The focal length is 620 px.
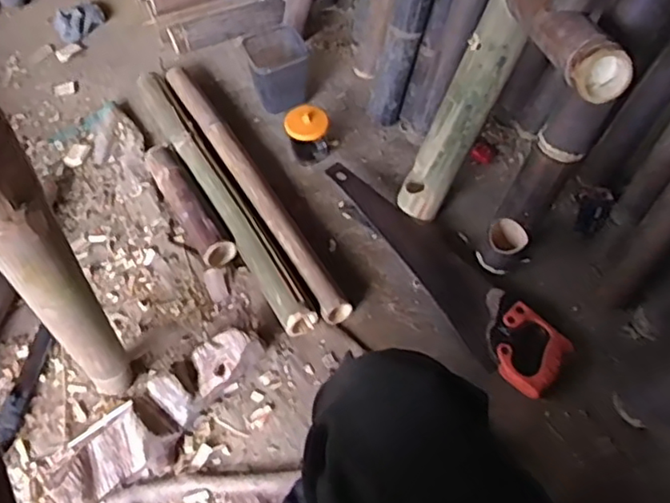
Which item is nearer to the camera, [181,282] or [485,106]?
[485,106]

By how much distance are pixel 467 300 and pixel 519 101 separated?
439 millimetres

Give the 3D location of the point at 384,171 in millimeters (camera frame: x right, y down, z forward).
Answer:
(91, -147, 1144)

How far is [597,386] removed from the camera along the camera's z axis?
88.9cm

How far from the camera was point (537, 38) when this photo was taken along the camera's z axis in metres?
0.74

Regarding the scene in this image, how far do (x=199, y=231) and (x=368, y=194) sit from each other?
0.29 m

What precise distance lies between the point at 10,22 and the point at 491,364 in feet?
4.28

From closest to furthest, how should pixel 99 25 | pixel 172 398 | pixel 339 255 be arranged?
pixel 172 398, pixel 339 255, pixel 99 25

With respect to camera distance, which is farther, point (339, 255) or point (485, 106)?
point (339, 255)

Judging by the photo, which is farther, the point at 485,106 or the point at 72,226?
the point at 72,226

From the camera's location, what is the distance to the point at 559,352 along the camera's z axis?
89.6 cm

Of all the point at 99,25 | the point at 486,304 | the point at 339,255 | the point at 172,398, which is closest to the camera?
the point at 172,398

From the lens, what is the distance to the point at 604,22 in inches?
28.71

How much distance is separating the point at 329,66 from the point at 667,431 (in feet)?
3.08

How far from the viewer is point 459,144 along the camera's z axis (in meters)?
0.95

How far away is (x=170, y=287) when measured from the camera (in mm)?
1004

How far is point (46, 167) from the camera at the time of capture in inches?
45.78

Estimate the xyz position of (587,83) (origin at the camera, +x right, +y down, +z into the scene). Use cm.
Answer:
(26.5, -17.6, 65.4)

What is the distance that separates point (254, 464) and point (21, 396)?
0.35 m

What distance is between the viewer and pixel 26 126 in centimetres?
123.2

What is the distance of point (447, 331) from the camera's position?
3.051ft

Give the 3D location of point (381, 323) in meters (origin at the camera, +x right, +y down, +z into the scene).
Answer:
(0.072, 0.113, 0.967)

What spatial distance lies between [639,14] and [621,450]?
0.56 metres
